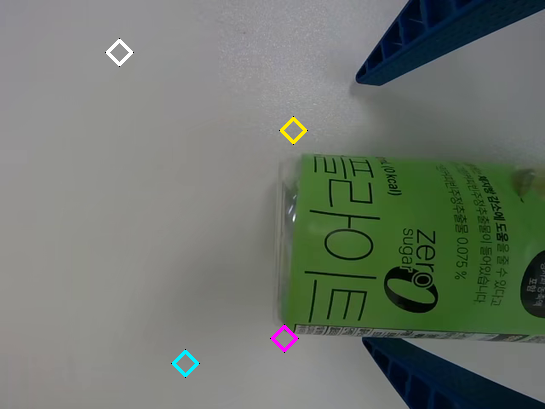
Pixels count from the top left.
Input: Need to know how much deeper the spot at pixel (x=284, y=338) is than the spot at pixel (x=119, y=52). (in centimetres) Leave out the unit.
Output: 2.3
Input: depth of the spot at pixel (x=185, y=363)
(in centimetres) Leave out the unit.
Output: 16.6
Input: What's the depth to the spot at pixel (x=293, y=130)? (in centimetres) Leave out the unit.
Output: 14.6
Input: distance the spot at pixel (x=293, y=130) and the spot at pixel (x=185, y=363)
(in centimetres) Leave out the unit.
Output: 12.5
